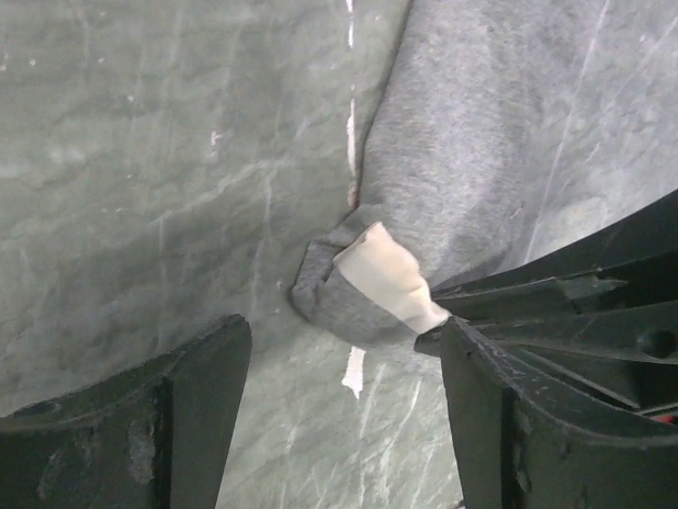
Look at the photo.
Tell me the along-axis distance from the gripper's tips to the grey cloth near (x=459, y=112). I need it in cm. Leave out the unit. 7.7
Is the grey cloth near (x=459, y=112) leftward or rightward of the gripper? right
Quick one: lateral offset from the jaws to the white fleck near (x=352, y=381)? I need it in cm. Leave out the unit. Positive means right. +0.3
Let me know the depth of the white fleck near (x=352, y=381). I need it in cm. Leave out the unit. 19.1
